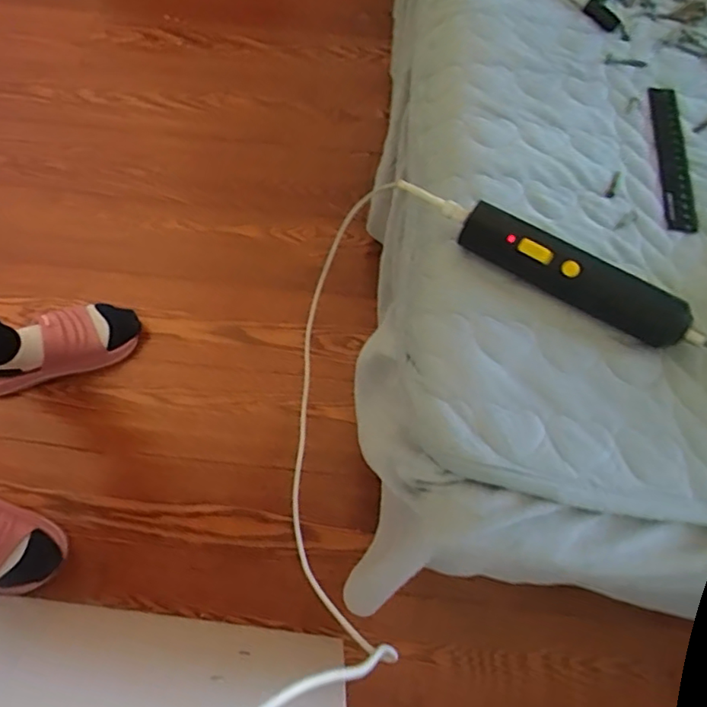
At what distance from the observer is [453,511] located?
0.355 metres

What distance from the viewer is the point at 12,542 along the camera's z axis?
2.380ft

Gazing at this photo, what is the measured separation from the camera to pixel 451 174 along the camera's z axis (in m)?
0.456

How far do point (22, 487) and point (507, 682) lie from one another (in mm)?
715

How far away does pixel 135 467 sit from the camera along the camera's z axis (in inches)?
32.47

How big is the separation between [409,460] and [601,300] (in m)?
0.172

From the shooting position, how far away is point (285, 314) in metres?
0.884

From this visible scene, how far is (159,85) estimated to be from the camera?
1.051m

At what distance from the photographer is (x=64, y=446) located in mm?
832

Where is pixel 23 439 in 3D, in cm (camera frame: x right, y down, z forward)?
(-49.2, 12.8, 82.8)

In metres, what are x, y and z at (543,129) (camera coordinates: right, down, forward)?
(0.162, -0.190, 0.473)

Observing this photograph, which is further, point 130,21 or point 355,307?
point 130,21

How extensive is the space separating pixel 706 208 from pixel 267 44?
3.051 feet

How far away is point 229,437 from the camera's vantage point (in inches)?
32.62

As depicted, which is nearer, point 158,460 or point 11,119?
point 158,460

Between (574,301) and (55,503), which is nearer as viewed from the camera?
(574,301)

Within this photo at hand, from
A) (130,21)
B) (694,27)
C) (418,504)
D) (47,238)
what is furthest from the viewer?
(130,21)

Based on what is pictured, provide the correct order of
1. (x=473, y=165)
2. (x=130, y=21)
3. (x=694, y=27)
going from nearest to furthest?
(x=473, y=165), (x=694, y=27), (x=130, y=21)

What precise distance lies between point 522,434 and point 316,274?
1.941ft

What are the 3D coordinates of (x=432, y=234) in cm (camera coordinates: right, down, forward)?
(6.2, -9.4, 43.7)

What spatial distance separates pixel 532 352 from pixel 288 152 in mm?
797

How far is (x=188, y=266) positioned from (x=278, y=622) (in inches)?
22.27

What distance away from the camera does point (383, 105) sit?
1030mm
